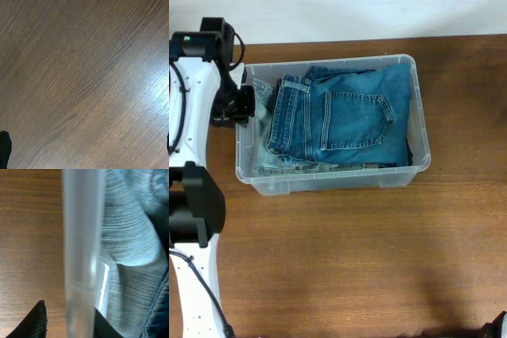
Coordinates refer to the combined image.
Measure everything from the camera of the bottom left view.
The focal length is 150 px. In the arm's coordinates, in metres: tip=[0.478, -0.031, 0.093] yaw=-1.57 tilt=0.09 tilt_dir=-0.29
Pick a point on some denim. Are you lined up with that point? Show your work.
Denim: pixel (131, 239)
Going straight down, the gripper lands at: (63, 251)
Offset right in the image: about 0.078 m
Offset up in the image: about 0.018 m
Image right, in the arm's axes = (cos(yaw), sin(yaw)) = (cos(-1.57), sin(-1.57)) = (0.001, -1.000)
Image up, in the arm's axes = (-sin(yaw), cos(yaw)) = (1.000, 0.001)
Move = offset right * image right + offset up * image up = 0.078 * (0.001, -1.000) + 0.018 * (1.000, 0.001) = (0.018, -0.078) m
Goal = tip + move = (0.478, -0.031) + (0.018, -0.078) = (0.496, -0.109) m
Distance to move = sqrt(0.018^2 + (-0.078)^2) = 0.080 m
Lined up (within 0.02 m)? 0.080 >= 0.02, so no
